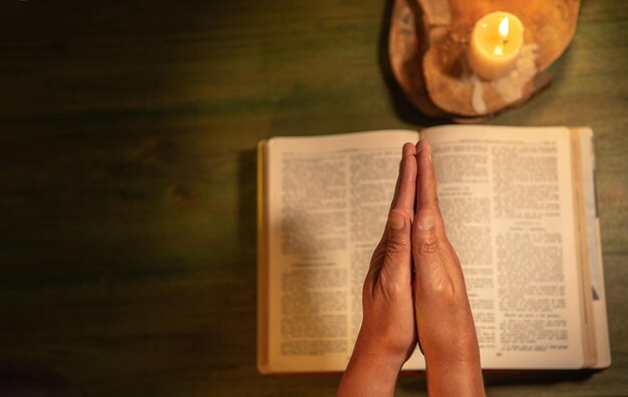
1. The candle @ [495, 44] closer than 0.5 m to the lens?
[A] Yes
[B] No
[B] No
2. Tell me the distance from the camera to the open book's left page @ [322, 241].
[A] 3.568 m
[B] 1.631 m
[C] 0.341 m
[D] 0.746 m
[D] 0.746 m
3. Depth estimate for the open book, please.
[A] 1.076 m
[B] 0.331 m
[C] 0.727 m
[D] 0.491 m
[C] 0.727 m
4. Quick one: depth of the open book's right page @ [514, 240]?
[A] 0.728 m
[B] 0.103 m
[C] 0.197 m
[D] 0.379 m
[A] 0.728 m
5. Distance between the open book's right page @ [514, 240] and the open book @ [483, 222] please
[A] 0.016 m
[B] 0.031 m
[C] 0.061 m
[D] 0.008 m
[B] 0.031 m
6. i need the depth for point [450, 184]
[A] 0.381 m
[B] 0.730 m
[B] 0.730 m
